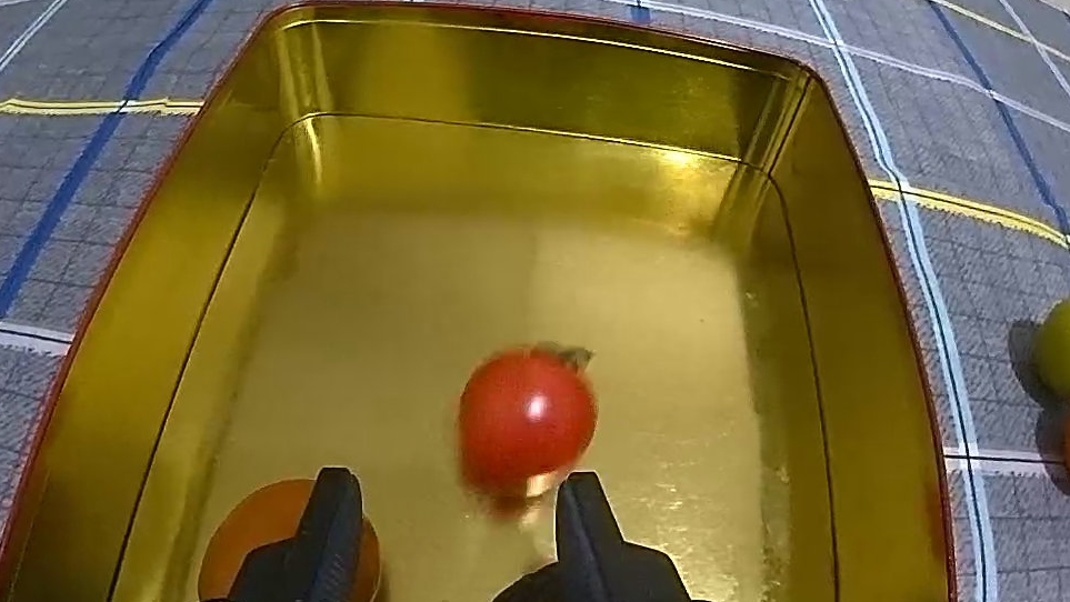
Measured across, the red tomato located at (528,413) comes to 31 mm.
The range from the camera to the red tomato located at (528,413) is 143 mm.
